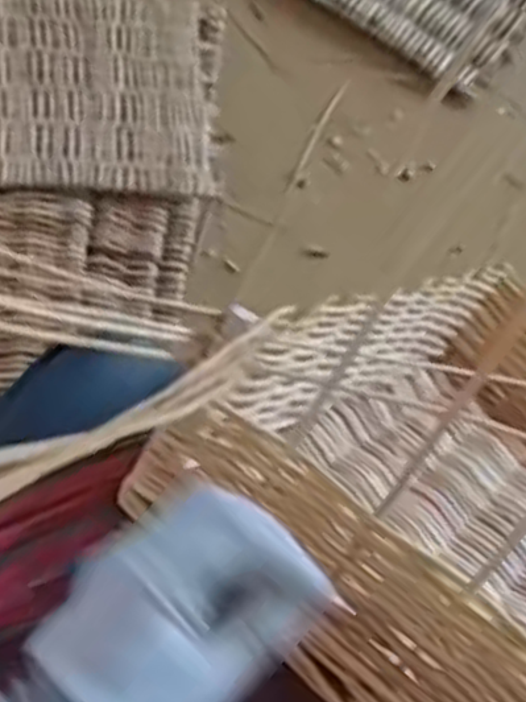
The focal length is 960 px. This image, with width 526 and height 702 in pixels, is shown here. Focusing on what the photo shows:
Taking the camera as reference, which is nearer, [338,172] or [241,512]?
[241,512]

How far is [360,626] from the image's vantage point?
0.470 metres

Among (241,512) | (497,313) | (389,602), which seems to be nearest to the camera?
(241,512)

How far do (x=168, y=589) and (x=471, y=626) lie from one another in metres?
0.150

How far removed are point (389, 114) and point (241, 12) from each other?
8.46 inches

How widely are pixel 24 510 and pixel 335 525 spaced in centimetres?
17.4

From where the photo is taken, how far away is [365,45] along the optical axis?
1.153 m

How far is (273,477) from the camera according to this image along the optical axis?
0.473 m

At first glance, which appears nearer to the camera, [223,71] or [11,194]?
[11,194]

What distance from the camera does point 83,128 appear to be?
98.6cm

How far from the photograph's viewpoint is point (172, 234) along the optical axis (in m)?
0.991

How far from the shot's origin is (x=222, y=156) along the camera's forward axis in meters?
1.054

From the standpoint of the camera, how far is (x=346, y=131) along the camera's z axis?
109.1cm

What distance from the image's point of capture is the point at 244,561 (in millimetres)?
406

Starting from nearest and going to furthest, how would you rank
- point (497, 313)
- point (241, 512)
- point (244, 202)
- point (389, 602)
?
point (241, 512) < point (389, 602) < point (497, 313) < point (244, 202)

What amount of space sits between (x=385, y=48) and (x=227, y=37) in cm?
18.5

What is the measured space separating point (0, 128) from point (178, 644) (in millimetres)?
710

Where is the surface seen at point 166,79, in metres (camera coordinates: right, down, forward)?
(-0.104, -0.287, 1.032)

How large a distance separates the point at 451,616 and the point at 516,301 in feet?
1.669

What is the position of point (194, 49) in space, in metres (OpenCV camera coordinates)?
(-0.076, -0.325, 1.052)

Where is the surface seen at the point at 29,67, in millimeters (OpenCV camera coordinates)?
(-244, -294, 1003)

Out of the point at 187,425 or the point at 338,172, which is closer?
the point at 187,425

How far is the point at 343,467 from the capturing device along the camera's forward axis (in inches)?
26.71
